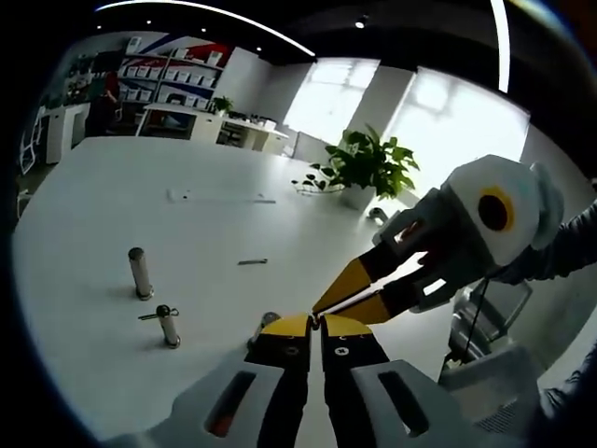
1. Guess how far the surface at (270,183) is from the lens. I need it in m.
About 0.680 metres
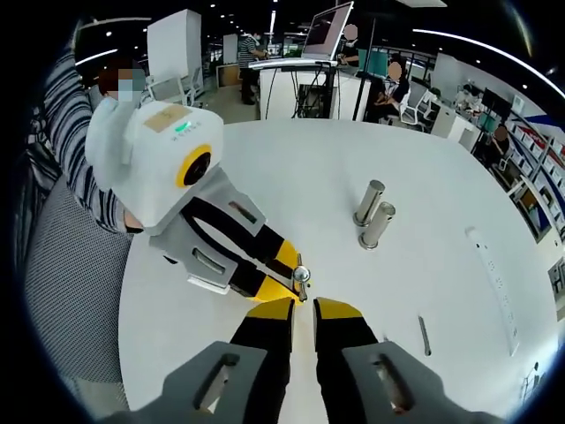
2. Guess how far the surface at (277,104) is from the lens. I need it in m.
About 1.737 metres
